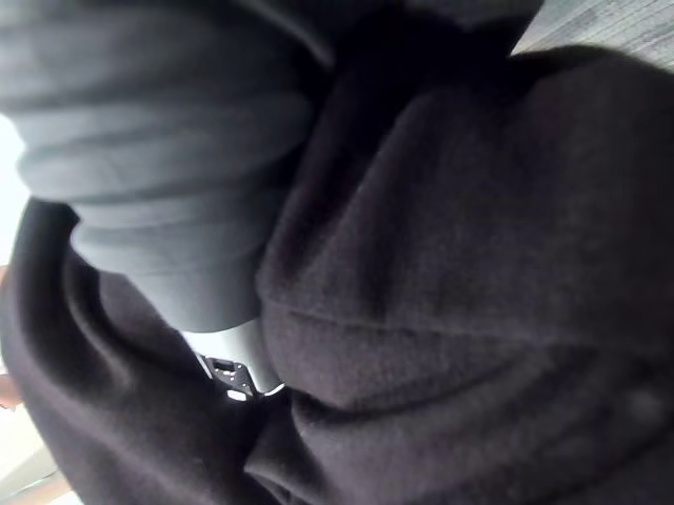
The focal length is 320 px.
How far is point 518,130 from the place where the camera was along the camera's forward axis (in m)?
0.053

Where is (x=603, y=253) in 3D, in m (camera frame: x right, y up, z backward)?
(0.038, 0.002, -0.044)

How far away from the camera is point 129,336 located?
8.2cm

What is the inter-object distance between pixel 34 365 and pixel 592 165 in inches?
4.86

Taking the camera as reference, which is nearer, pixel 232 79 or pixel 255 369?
pixel 232 79

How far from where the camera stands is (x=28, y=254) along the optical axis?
0.076 meters

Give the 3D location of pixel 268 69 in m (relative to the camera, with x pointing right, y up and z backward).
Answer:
(-0.011, 0.034, -0.055)

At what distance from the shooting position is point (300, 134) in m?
0.062

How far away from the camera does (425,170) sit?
2.23 inches

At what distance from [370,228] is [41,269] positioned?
81 mm

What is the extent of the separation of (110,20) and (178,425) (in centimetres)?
8.1

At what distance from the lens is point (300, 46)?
5.8 centimetres

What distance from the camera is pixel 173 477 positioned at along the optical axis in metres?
0.078

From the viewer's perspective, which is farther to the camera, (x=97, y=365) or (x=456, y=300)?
(x=97, y=365)

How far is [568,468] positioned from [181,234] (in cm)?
7.3

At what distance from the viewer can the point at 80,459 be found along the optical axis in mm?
90

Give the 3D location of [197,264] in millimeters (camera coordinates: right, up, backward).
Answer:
(-26, 0, -63)

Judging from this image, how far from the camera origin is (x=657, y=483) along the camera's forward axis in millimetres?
39

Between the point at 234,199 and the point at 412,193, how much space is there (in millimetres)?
33

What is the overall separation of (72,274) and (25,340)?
0.73 inches
